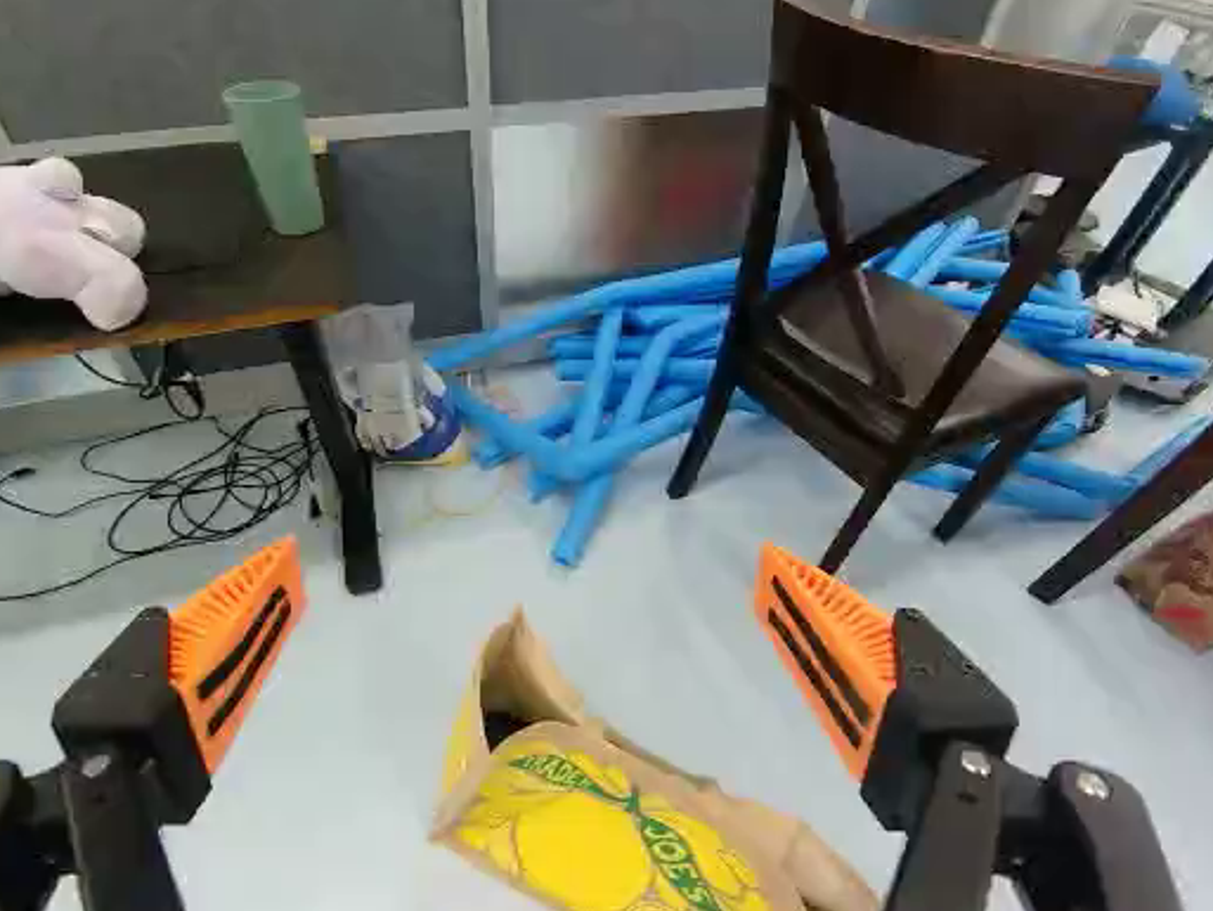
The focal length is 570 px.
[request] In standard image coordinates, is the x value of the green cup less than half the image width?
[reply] yes
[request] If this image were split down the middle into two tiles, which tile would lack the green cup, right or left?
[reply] right
